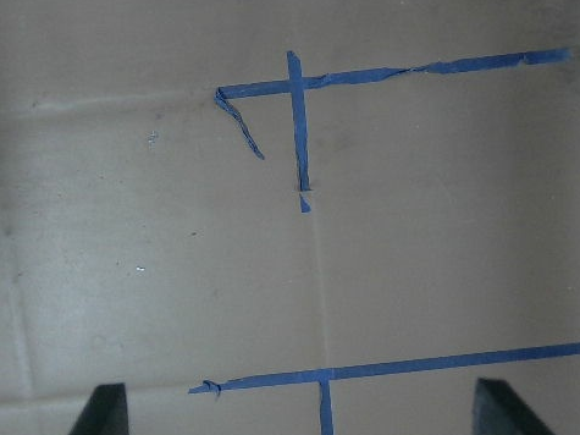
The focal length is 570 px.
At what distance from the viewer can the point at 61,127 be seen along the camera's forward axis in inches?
17.19

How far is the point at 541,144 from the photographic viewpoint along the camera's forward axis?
0.461m

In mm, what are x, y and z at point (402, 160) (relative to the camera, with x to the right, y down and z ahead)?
(89, -45, 457)

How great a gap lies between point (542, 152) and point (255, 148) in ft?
0.747

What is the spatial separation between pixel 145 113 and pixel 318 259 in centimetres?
18.1

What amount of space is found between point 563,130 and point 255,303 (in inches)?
11.08

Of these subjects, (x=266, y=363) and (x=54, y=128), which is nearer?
(x=54, y=128)

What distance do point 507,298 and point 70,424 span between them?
37.9 cm

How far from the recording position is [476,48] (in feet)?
1.460

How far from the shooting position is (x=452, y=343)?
1.588ft

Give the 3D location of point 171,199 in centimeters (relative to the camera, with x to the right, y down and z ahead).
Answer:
(-9.5, -1.4, 45.1)

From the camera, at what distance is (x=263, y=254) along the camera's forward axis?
1.518ft

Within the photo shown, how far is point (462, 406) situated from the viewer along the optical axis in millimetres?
493

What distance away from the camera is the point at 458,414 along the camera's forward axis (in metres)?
0.494

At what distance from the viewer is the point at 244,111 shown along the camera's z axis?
0.443 m

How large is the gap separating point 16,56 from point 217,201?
19.3cm

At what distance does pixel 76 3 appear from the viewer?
16.60 inches

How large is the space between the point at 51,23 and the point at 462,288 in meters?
0.389

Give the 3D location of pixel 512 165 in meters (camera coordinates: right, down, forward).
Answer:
(0.176, -0.042, 0.462)

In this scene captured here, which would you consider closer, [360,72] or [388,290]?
[360,72]

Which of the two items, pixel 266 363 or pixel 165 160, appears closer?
pixel 165 160
